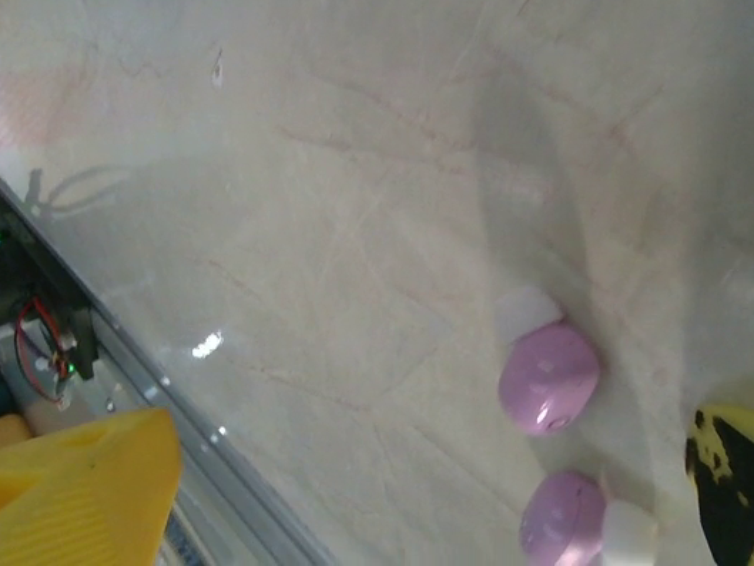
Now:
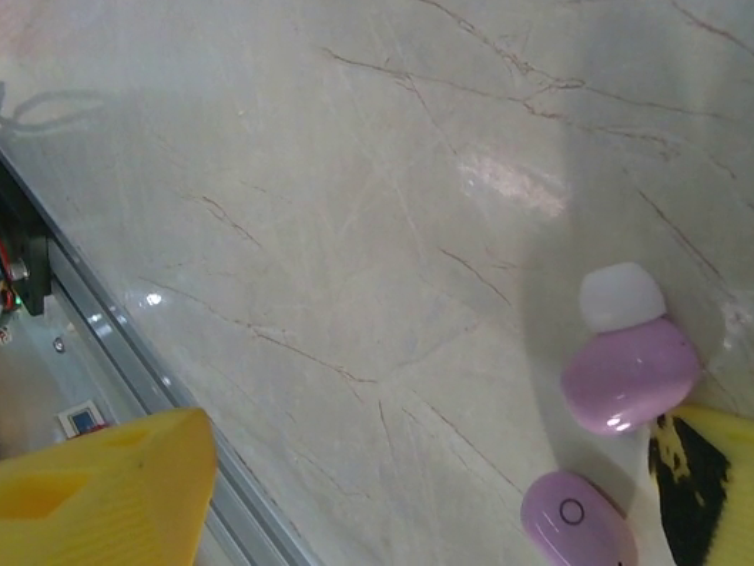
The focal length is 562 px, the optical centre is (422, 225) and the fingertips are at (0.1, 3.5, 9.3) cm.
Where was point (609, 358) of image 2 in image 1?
[525, 365]
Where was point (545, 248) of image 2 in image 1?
[473, 280]
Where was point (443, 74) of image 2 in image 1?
[373, 145]
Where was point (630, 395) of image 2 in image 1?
[547, 395]
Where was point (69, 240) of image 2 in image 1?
[107, 308]
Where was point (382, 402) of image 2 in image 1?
[377, 426]
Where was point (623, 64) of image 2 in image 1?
[499, 127]
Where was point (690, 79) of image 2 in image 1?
[547, 135]
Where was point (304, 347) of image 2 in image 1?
[308, 384]
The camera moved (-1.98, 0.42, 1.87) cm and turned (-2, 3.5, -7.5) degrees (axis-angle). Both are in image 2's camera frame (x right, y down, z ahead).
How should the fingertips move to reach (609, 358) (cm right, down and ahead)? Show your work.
Match in image 1: (525, 365)
Lens distortion: small
Corrected for the turn = (525, 365) rotated by (2, -3.5, 7.5) degrees = (472, 353)
Disparity in x = 472 - 609 = -137 px
Pixels from centre = 472 - 422 = 50 px
Depth = (focal length * move right - pixels from centre * move ahead) / disparity = (562 * (-1.98) - 50 * 1.87) / (-137) = (-1112.76 - 93.5) / (-137) = -1206.26 / (-137) = 8.8 cm
Right of the camera = (x - centre x) * depth / focal length = (609 - 422) * 8.8 / 562 = 2.9 cm
Down from the camera = (y - centre y) * depth / focal length = (358 - 225) * 8.8 / 562 = 2.1 cm
Offset = (right, down, depth) - fingertips = (2.9, 2.1, 8.8) - (0.1, 3.5, 9.3) = (2.8, -1.4, -0.5) cm
Between the fingers? maybe
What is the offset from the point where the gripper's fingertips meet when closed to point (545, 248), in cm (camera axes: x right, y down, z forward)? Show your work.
Match in image 1: (473, 280)
Lens distortion: small
Corrected for the turn = (473, 280) rotated by (2, -3.5, 7.5) degrees = (432, 264)
Disparity in x = 432 - 545 = -113 px
Pixels from centre = 432 - 422 = 10 px
Depth = (focal length * move right - pixels from centre * move ahead) / disparity = (562 * (-1.98) - 10 * 1.87) / (-113) = (-1112.76 - 18.7) / (-113) = -1131.46 / (-113) = 10.0 cm
Right of the camera = (x - centre x) * depth / focal length = (545 - 422) * 10.0 / 562 = 2.2 cm
Down from the camera = (y - centre y) * depth / focal length = (248 - 225) * 10.0 / 562 = 0.4 cm
Offset = (right, down, depth) - fingertips = (2.2, 0.4, 10.0) - (0.1, 3.5, 9.3) = (2.1, -3.1, 0.7) cm
Between the fingers? no
